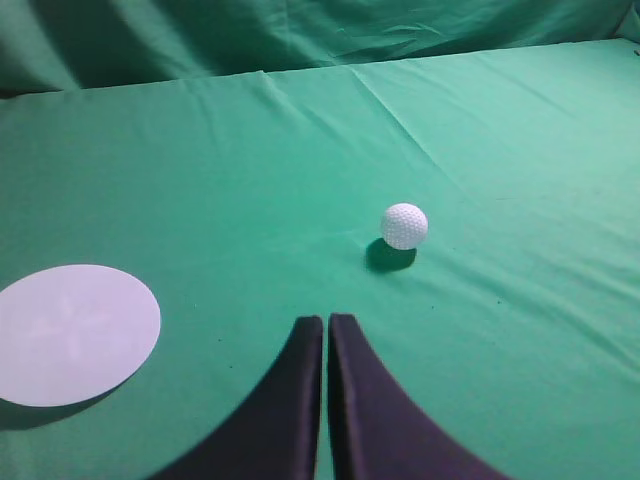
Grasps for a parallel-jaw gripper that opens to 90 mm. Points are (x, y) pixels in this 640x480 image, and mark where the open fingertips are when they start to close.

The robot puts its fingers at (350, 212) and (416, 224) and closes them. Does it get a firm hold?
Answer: No

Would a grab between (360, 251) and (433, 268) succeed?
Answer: No

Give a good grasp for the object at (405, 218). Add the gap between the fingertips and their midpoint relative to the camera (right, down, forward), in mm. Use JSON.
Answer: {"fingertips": [[366, 232], [436, 246]], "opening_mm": 60, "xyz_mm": [69, 14, 419]}

